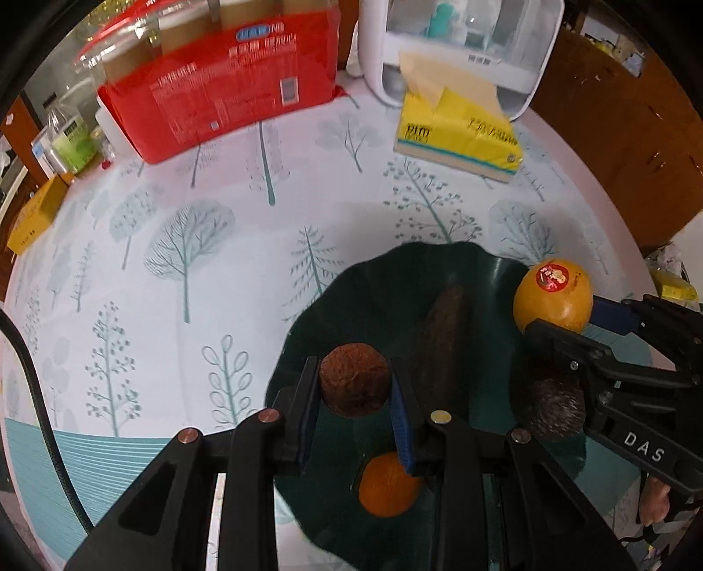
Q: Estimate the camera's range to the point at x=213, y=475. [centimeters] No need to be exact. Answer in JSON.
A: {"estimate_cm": 6}
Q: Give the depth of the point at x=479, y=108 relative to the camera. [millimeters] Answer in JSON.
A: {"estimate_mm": 205}
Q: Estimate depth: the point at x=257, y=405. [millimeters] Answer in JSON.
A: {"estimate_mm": 163}
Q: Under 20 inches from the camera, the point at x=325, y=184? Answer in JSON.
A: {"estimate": true}
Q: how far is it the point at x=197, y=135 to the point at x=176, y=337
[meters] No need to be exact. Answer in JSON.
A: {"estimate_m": 0.25}
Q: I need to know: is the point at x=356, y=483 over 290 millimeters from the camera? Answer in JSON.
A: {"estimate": false}
